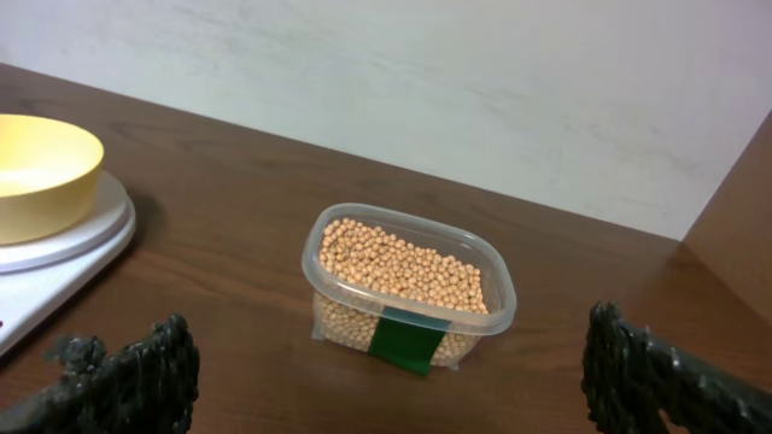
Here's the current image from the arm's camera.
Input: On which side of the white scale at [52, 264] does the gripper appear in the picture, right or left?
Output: Right.
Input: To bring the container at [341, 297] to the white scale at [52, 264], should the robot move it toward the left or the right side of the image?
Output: Left.
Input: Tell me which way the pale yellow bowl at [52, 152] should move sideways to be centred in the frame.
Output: Right.
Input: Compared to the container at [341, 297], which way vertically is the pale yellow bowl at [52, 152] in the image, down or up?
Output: Up.
